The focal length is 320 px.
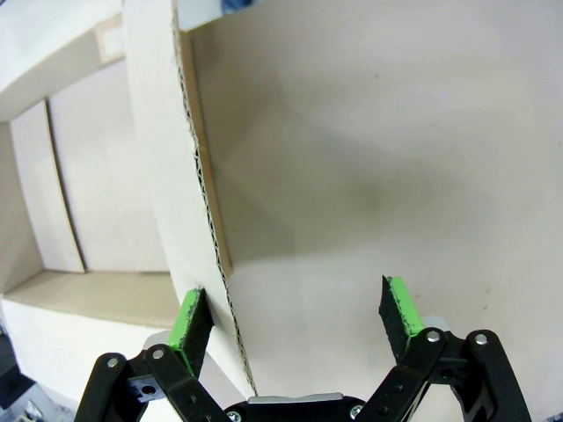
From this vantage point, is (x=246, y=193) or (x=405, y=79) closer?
(x=405, y=79)

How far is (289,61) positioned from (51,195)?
0.357m

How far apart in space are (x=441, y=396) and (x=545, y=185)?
27.1 cm

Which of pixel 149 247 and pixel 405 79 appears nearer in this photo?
pixel 405 79

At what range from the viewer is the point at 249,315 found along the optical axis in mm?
344

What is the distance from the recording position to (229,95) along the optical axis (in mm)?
280

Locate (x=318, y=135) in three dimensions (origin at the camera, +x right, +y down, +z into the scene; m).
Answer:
(0.032, -0.071, 0.273)

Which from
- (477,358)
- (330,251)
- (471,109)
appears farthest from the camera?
(330,251)

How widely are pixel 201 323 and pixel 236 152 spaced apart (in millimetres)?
198

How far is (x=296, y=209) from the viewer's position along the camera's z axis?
0.296 metres

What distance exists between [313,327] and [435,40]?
1.004 feet

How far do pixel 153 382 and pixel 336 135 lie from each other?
0.236 meters

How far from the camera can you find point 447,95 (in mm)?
235

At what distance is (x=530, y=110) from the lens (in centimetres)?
21.6

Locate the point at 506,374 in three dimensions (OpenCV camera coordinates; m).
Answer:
(0.065, 0.046, 0.069)

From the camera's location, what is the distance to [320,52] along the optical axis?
0.823 feet

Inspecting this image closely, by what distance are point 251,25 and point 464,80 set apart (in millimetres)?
197

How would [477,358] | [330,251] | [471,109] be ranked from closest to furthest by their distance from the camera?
1. [477,358]
2. [471,109]
3. [330,251]

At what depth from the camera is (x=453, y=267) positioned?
27.5cm

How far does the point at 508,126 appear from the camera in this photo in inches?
8.93

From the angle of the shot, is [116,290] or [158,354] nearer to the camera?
[158,354]

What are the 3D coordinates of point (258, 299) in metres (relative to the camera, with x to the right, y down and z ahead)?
(-0.025, 0.088, 0.334)

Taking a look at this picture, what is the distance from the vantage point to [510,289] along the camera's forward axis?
0.867 ft
